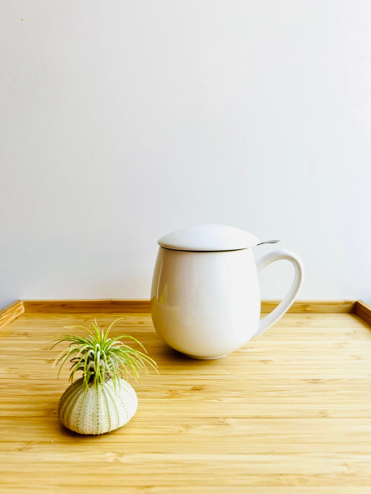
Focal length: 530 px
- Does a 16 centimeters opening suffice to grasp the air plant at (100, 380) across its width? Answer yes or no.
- Yes.
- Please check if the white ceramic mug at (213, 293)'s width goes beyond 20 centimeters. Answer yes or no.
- No.
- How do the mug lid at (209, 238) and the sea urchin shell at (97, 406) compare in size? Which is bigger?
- The mug lid.
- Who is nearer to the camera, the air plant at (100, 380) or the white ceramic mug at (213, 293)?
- The air plant.
